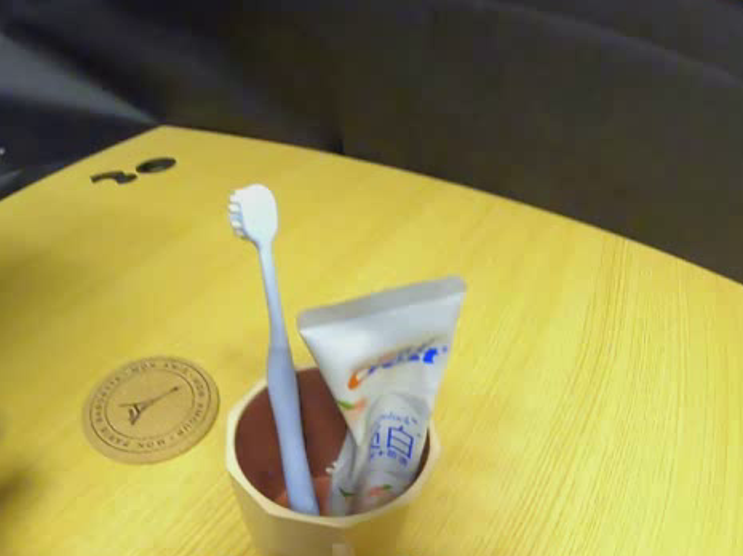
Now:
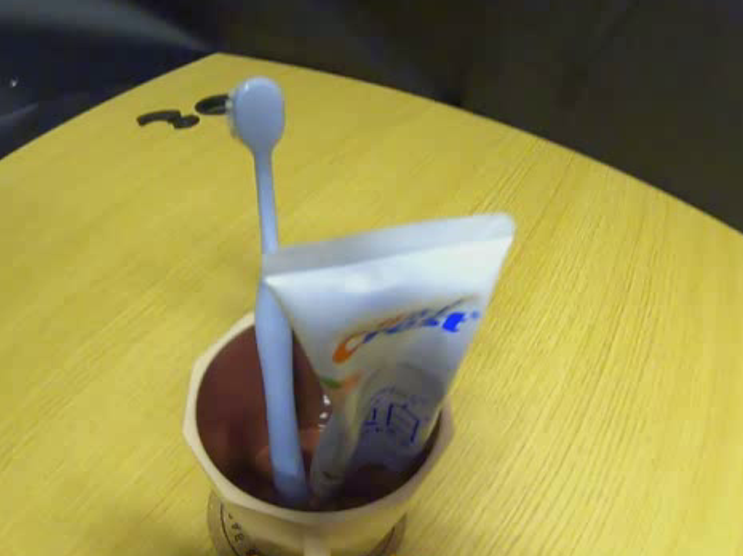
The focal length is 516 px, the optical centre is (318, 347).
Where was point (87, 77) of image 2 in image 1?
[60, 147]
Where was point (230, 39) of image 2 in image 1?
[172, 114]
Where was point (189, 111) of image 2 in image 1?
[131, 170]
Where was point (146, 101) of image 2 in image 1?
[103, 163]
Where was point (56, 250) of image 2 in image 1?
[19, 264]
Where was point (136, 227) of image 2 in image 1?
[76, 248]
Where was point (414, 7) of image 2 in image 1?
[293, 76]
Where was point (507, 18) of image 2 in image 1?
[358, 75]
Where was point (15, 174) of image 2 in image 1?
out of view
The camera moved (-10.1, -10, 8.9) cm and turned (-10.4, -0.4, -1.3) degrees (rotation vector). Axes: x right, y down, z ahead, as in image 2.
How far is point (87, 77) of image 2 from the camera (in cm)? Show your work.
Same point in image 1: (60, 147)
Lens distortion: too large to triangulate
Depth ≈ 60.0 cm
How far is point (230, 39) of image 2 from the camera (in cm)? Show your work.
Same point in image 1: (172, 114)
Lens distortion: too large to triangulate
Depth ≈ 52.2 cm
